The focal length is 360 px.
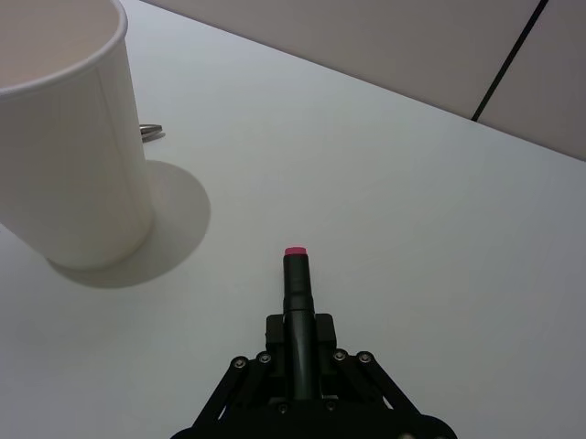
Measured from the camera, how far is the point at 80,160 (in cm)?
13.6

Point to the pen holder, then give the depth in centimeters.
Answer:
(64,137), 12.4 centimeters

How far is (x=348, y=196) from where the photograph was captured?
0.744 feet

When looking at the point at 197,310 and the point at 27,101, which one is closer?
the point at 27,101

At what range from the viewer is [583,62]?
0.786 ft

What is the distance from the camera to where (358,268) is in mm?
197

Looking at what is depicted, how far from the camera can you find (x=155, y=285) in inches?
7.11

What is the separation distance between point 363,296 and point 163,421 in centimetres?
10.8

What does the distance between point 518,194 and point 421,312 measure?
0.12m

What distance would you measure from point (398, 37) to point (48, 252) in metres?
0.28

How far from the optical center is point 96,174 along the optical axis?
5.82 inches

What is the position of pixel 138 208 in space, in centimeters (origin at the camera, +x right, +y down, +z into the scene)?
(-7.9, -0.6, 18.7)

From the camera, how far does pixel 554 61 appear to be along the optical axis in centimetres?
24.8

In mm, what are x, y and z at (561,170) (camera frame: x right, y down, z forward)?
(194, -35, 255)

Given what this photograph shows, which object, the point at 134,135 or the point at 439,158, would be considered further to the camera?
the point at 439,158

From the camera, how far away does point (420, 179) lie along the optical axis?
241mm

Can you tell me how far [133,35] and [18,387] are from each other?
286 mm

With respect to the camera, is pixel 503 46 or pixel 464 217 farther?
pixel 503 46
